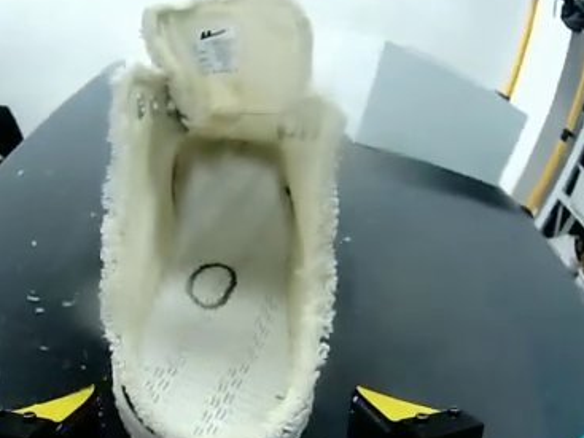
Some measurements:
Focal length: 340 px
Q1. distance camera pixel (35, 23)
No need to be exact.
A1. 104 cm.

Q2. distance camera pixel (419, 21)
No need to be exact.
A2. 141 cm.

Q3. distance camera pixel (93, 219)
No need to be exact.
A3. 19 cm.

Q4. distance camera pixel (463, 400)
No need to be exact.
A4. 15 cm.

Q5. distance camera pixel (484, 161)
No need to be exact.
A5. 47 cm.

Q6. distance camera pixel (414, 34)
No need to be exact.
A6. 145 cm.

